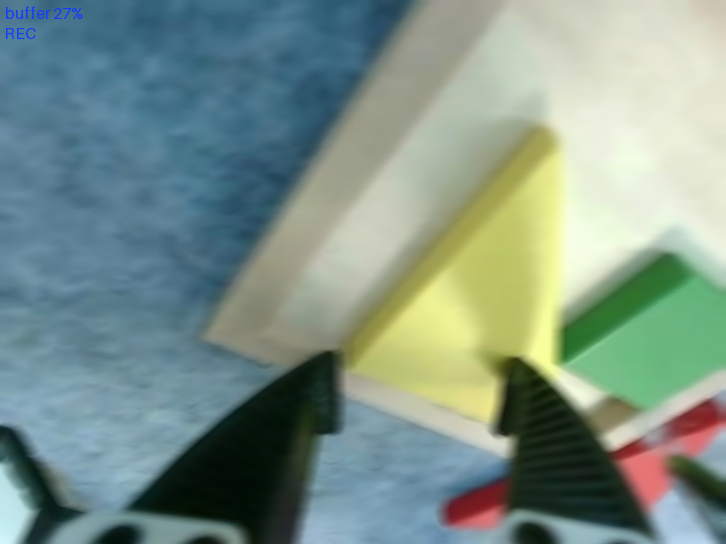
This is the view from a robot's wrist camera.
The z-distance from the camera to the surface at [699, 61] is 8.3 cm.
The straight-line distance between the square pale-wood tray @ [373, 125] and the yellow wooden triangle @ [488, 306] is 4.9 cm.
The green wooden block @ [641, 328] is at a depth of 11.4 cm.
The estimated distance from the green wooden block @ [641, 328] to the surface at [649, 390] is 2.5 cm.
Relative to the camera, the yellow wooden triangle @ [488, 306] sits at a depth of 11.2 cm.
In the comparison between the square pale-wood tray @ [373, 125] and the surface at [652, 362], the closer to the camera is the square pale-wood tray @ [373, 125].
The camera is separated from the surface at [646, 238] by 10.7 cm.
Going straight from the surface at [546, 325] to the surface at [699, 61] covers 5.9 cm.
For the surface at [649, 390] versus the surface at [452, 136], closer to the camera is the surface at [452, 136].
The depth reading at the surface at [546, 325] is 11.8 cm.
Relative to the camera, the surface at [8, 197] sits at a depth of 9.8 cm.
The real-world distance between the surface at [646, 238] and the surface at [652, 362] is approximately 3.4 cm.
